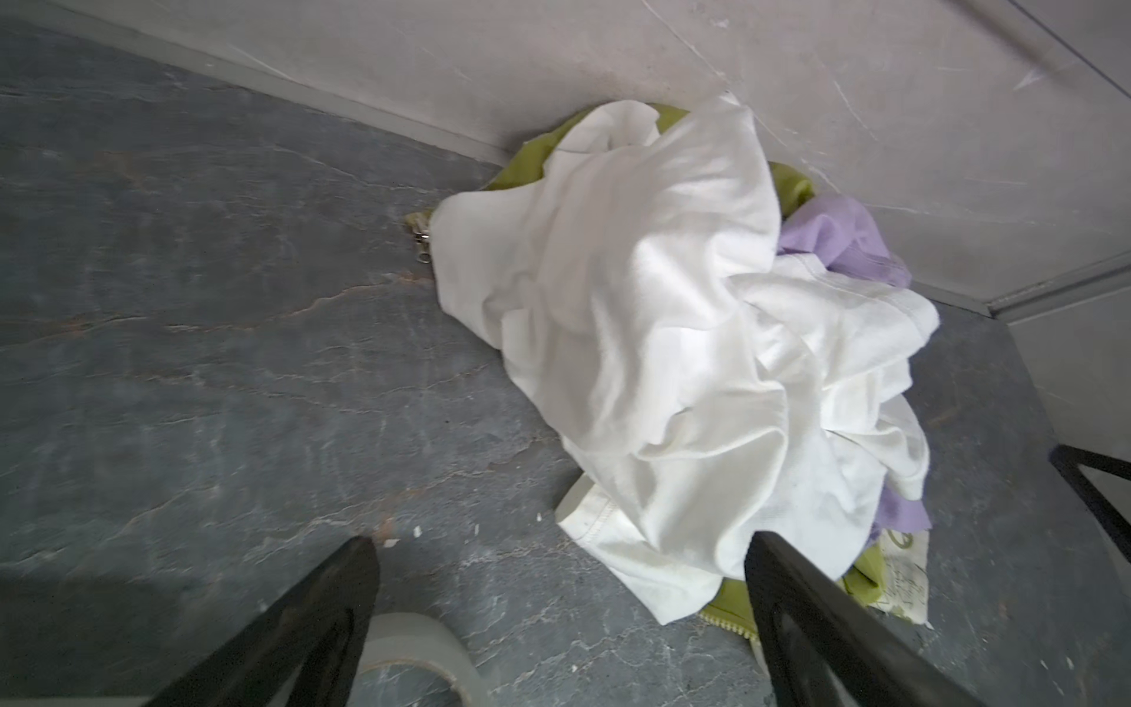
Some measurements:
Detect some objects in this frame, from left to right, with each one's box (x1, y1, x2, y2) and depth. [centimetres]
white cloth: [430, 95, 938, 623]; 20.5 cm
olive green garment: [484, 104, 815, 220]; 31.6 cm
olive green garment: [699, 544, 885, 639]; 25.1 cm
purple cloth: [778, 194, 911, 288]; 27.1 cm
purple cloth: [867, 485, 932, 545]; 27.8 cm

